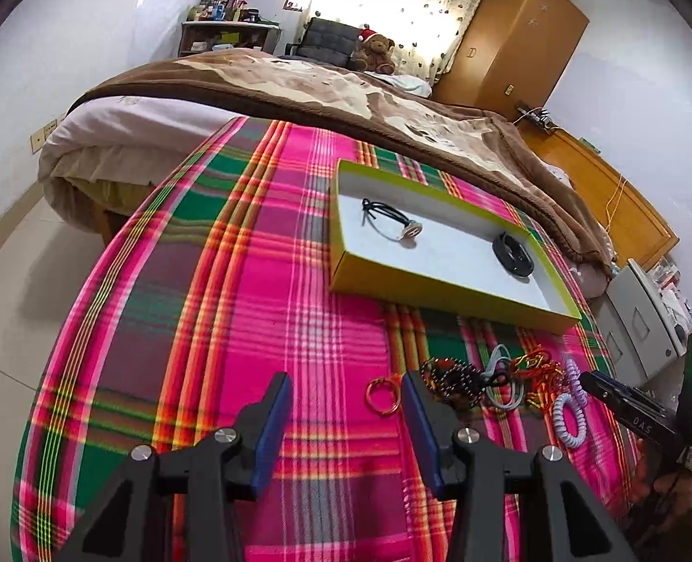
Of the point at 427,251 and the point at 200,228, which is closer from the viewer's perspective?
the point at 200,228

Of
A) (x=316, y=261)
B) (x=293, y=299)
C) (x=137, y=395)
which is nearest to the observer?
(x=137, y=395)

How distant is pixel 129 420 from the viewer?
0.098 meters

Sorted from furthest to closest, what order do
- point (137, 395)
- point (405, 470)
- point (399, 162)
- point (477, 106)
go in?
point (477, 106)
point (399, 162)
point (405, 470)
point (137, 395)

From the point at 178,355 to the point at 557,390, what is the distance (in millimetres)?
298

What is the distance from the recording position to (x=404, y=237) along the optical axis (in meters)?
0.268

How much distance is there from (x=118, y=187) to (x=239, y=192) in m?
0.438

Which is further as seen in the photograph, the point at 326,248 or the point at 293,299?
the point at 326,248

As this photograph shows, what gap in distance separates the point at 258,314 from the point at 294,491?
10.1 centimetres

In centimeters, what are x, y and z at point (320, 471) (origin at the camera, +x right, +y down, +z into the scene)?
(-1.2, 9.0, 11.8)

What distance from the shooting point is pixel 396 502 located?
0.116m

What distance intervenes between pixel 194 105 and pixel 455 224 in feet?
1.658

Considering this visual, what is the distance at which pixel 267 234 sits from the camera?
0.707ft

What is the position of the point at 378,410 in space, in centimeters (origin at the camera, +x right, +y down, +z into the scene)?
(1.8, 7.0, 15.0)

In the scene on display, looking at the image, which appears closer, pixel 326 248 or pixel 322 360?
pixel 322 360

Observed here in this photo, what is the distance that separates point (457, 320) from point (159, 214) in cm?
24.8

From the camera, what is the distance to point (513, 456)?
65mm

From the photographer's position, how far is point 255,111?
0.484m

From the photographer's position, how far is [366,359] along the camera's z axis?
0.559 ft

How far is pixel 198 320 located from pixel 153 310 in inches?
1.13

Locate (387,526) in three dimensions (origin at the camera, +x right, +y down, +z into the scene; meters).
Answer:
(0.021, 0.119, 0.105)

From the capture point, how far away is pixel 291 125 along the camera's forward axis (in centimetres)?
38.3

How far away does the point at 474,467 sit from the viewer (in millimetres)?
60
